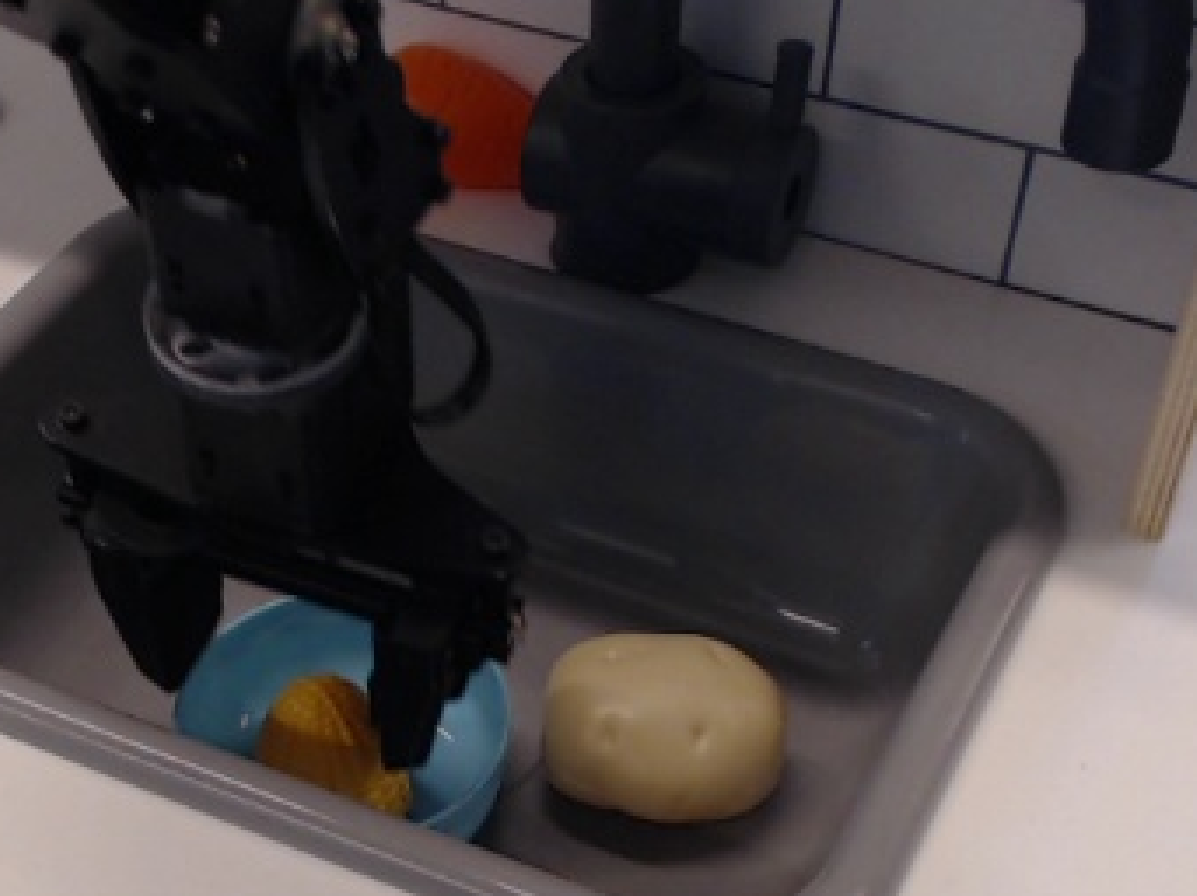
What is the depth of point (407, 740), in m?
0.446
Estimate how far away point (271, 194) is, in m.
0.351
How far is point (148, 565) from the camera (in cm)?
44.0
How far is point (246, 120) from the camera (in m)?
0.319
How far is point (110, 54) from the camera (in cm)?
30.3
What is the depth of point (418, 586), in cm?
41.7
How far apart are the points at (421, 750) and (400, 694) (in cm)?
1.9
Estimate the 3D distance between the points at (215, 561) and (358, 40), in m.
0.135
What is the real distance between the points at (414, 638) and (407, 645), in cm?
0.3
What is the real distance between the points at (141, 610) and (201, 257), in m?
0.104
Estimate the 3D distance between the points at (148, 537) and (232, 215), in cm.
10.0
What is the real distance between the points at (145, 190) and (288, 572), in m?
0.096
